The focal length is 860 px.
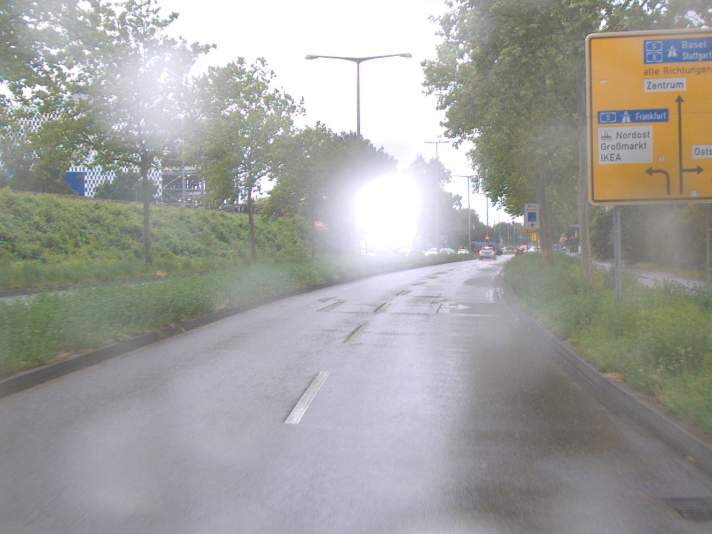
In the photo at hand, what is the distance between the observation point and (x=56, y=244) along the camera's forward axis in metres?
58.7

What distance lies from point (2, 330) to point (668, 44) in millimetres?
12552

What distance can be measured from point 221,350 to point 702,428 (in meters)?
7.20

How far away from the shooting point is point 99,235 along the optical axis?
219 ft

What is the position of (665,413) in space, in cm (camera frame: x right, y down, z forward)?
(261, 118, 721)

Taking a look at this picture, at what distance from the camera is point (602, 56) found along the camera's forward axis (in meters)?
16.1

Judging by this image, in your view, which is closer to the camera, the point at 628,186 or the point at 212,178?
the point at 628,186

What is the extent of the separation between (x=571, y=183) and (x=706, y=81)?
121 inches

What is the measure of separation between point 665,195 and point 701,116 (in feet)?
5.08

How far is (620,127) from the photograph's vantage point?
52.7ft

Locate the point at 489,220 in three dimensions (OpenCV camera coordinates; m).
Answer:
(2.61, -0.87, 16.73)

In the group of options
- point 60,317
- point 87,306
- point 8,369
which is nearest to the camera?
point 8,369

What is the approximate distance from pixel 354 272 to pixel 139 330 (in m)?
22.8

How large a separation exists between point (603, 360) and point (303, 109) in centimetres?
4563

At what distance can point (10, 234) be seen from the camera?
181ft

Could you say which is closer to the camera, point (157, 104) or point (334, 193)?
point (157, 104)

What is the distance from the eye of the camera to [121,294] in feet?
44.6

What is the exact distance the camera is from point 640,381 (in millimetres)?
8435

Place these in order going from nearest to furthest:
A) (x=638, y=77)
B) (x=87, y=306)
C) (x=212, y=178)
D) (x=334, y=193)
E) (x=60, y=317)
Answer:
(x=60, y=317)
(x=87, y=306)
(x=638, y=77)
(x=212, y=178)
(x=334, y=193)

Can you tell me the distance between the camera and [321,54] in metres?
42.2

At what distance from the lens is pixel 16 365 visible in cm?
911

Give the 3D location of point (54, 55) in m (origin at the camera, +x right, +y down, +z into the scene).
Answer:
(-7.86, -5.25, 22.82)

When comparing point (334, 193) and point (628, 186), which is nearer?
point (628, 186)
